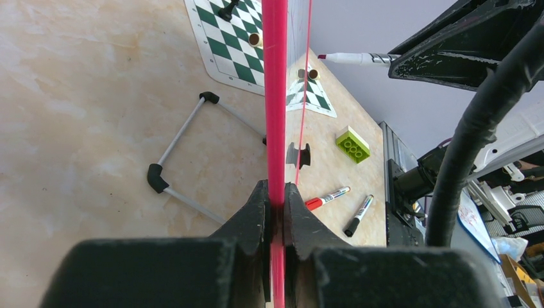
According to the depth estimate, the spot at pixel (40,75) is 21.5 centimeters from the camera.
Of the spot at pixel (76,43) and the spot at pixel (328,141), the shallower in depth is the spot at pixel (76,43).
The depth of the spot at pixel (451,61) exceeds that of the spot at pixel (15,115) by 2.8 centimeters.
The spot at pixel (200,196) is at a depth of 25.6 centimeters.
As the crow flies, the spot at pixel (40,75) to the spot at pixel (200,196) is 15.8 centimeters.
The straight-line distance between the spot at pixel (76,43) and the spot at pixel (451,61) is 32.7 centimeters.
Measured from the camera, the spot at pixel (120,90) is 25.8 centimeters away.
